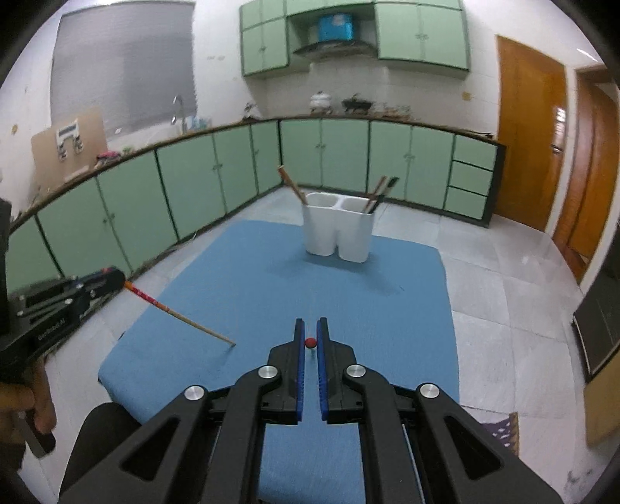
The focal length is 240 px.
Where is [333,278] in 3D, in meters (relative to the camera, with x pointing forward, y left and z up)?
(0.475, -0.046, -0.029)

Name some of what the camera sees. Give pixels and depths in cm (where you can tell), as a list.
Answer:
- red-banded wooden chopstick (181, 317)
- mat (271, 294): 44.4 cm
- red-tipped chopstick (310, 342)

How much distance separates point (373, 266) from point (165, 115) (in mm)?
2201

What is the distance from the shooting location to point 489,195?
1553 millimetres

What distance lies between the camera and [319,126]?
1.98 meters

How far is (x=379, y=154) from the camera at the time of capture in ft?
6.18

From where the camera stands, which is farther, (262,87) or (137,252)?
(262,87)

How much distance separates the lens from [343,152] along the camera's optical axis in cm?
203.2

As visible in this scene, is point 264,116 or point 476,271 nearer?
point 476,271

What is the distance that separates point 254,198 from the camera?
7.527ft

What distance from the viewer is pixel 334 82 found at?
209.1 centimetres

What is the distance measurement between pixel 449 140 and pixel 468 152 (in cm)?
18.6

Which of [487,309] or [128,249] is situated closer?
[487,309]

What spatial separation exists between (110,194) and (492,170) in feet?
8.96

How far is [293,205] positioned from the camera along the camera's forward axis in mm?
2100

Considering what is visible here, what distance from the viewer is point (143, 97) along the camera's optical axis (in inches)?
49.08

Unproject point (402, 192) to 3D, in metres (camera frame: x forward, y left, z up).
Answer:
(1.983, -0.837, 0.647)

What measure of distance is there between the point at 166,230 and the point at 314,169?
1532 mm
